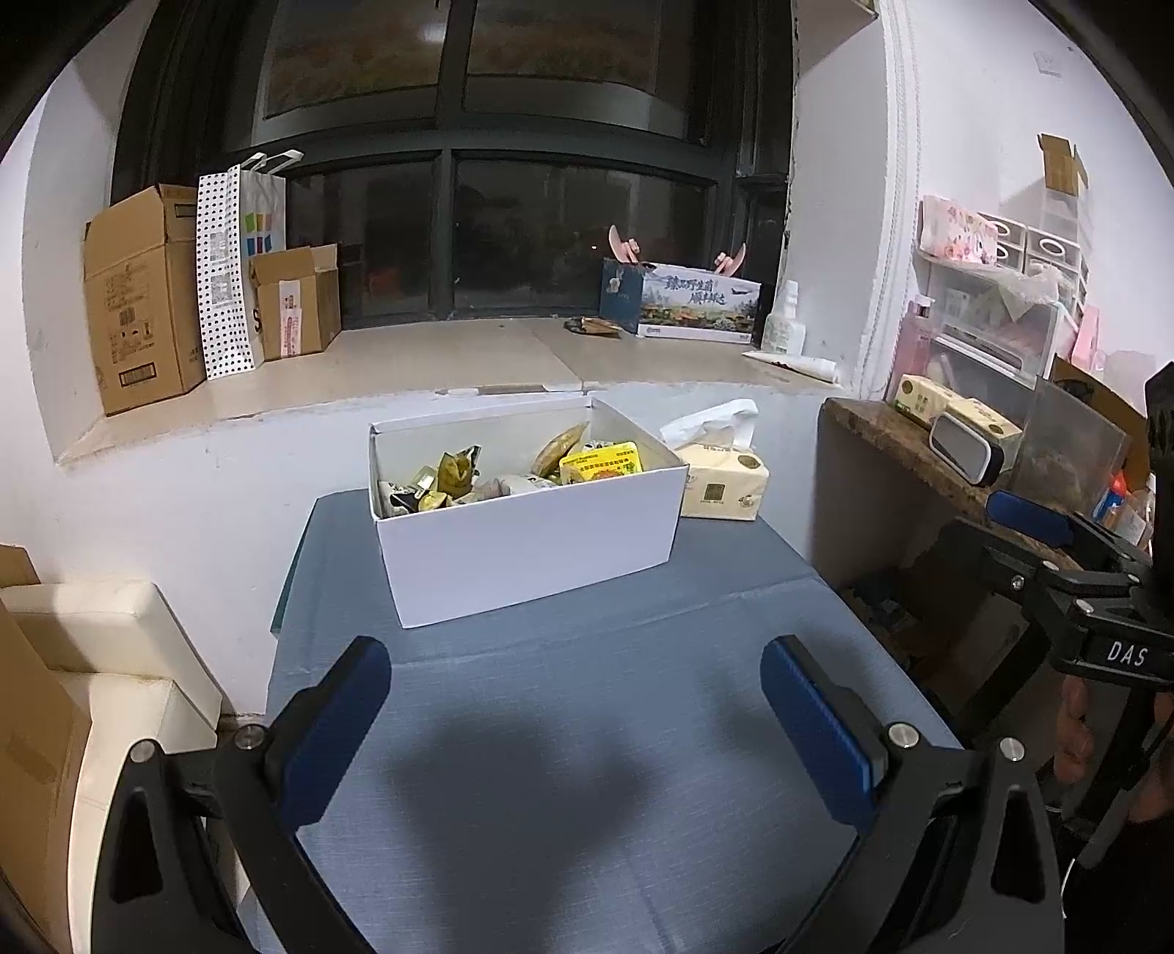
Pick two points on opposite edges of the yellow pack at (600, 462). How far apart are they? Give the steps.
Actual size ≈ 9.1 cm
Edge pixels: (559, 470), (638, 456)
Size in the image = sqrt((638 - 559)^2 + (470 - 456)^2) = 80 px
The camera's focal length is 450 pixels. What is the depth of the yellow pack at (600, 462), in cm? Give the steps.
Depth = focal length * actual size / size in the image = 450 * 9.1 / 80 = 51.2 cm
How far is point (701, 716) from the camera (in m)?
0.33
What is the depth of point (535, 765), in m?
0.28
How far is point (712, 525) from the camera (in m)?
0.56
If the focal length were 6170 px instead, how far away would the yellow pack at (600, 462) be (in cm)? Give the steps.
Depth = focal length * actual size / size in the image = 6170 * 9.1 / 80 = 701.8 cm
